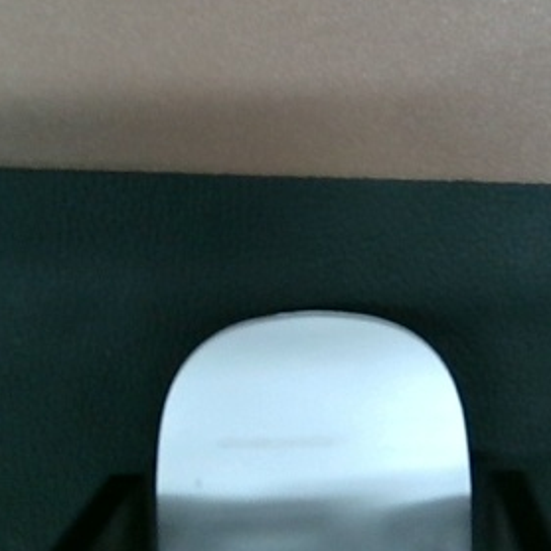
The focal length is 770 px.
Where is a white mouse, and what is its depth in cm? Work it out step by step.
Location: (316, 463)
Opposite edges: (155, 494), (471, 494)
Size in the image = 471 - 155 = 316 px
Physical size ~ 5.8 cm
Distance from the camera = focal length * physical size / size in the image = 770 * 5.8 / 316 = 14.1 cm
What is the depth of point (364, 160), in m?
0.15
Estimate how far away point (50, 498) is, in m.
0.16
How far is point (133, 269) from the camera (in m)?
0.15
